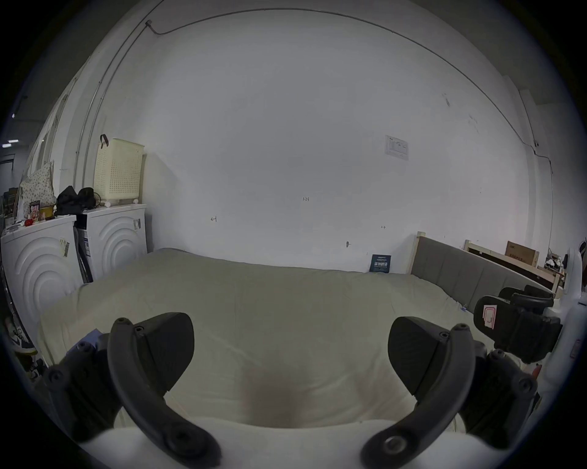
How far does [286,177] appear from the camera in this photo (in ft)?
3.663

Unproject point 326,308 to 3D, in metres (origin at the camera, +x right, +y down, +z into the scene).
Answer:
(0.142, 0.318, 0.699)

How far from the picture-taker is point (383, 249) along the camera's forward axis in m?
1.231

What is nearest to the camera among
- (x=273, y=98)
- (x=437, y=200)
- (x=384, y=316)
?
(x=384, y=316)

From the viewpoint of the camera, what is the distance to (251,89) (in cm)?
97.1

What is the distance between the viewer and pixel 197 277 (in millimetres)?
803

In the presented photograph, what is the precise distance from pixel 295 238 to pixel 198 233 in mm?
733

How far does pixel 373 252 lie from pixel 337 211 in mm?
439

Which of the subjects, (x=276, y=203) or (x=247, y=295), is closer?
(x=247, y=295)

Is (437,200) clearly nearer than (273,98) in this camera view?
No

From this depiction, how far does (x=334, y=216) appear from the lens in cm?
117.5

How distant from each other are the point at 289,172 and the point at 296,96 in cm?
60.4

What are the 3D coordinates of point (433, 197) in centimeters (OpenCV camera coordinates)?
(119.5, -32.6, 114.2)

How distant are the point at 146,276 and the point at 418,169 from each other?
1982mm

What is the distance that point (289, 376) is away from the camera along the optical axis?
35.2 centimetres

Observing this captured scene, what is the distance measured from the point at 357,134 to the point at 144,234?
70.23 inches

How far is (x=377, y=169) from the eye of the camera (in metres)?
1.110

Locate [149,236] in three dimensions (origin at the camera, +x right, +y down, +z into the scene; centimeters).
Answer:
(-127.4, 1.4, 117.9)

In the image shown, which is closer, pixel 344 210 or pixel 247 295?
pixel 247 295

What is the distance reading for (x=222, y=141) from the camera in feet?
3.456

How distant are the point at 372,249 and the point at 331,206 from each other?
0.464 metres

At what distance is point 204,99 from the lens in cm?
97.2

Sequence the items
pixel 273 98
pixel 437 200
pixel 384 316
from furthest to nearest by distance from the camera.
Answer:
pixel 437 200 > pixel 273 98 > pixel 384 316
